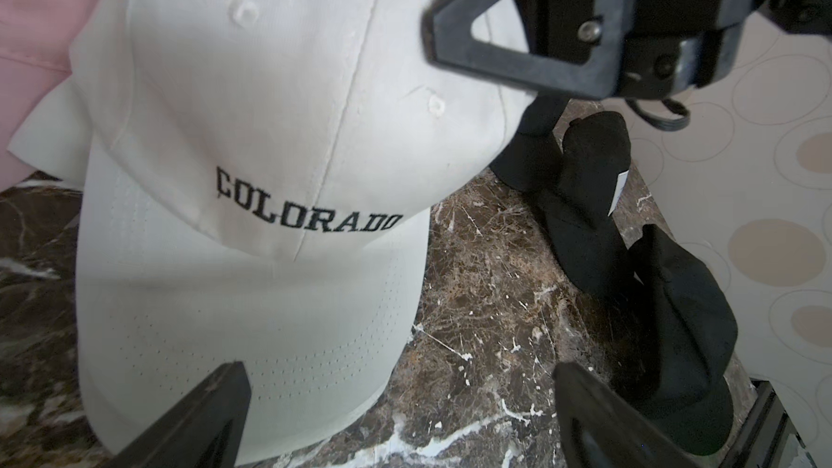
Input: Which way along the image's horizontal axis does the cream-white cap lettered COLORADO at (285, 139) need to go to meet the white tag? Reply with left or right.
Output: Right
Input: Avoiding the cream-white cap lettered COLORADO: gripper up or down in frame?
Output: Down
